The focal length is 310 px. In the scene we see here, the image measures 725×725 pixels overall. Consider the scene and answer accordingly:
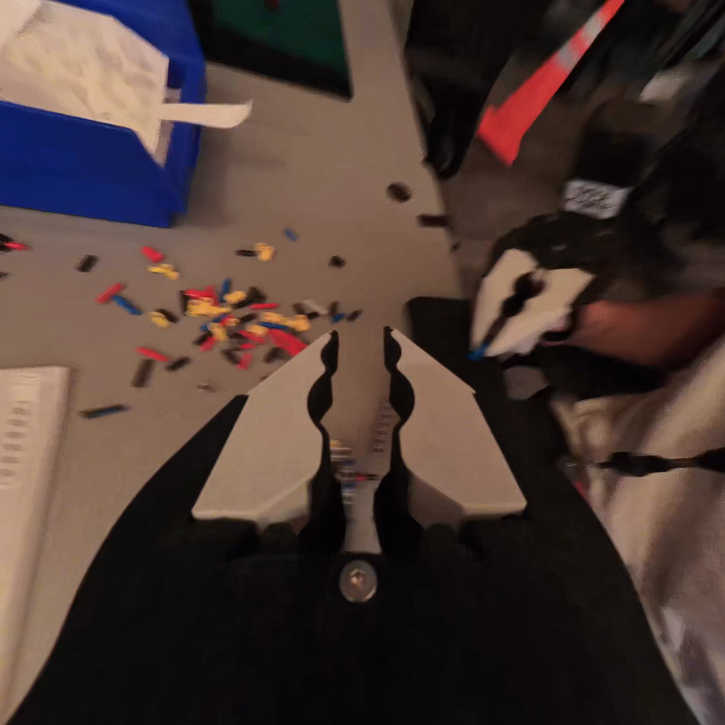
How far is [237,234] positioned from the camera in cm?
32.8

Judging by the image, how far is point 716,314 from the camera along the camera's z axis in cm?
35.6

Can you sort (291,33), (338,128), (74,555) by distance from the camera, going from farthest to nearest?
(291,33), (338,128), (74,555)

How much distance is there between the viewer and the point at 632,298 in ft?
5.191

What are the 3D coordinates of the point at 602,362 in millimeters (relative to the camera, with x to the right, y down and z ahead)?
(337, 1, 439)

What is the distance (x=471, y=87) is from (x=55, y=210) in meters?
0.789

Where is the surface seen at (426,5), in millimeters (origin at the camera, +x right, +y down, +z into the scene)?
(176, -984, 865)

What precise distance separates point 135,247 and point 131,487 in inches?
8.32

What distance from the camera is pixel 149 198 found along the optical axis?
27.2 centimetres

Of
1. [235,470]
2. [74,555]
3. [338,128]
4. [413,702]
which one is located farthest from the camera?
[338,128]

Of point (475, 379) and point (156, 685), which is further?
point (475, 379)

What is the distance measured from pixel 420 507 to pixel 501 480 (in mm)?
19

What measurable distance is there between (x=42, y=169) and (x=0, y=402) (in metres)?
0.176

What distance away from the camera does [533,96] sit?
1653mm

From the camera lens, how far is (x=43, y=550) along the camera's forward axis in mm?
196

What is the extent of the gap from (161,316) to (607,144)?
35.3 cm

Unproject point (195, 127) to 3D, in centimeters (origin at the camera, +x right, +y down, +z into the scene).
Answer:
(-16.4, -23.1, 31.1)

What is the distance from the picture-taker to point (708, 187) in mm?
1340

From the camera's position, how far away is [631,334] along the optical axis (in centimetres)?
34.2

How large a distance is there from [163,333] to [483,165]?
2057 mm

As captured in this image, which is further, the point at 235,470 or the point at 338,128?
the point at 338,128

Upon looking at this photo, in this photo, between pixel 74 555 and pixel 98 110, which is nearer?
pixel 74 555

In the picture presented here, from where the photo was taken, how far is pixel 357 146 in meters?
0.439
